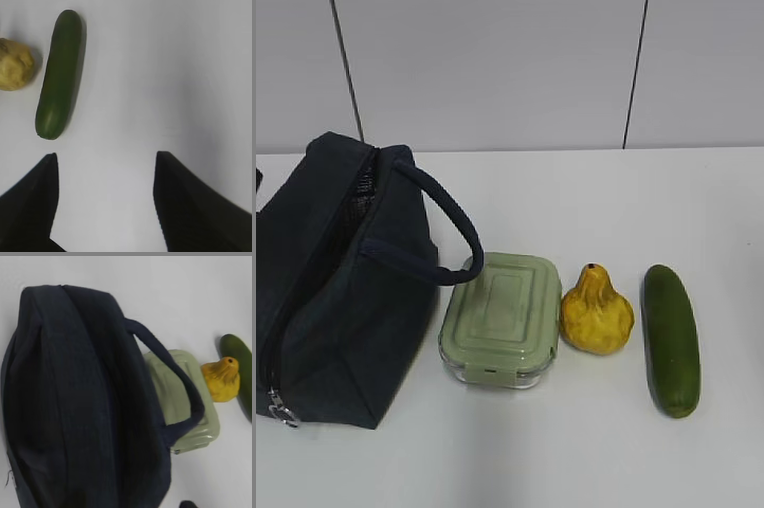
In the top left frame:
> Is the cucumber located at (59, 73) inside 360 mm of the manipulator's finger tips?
yes
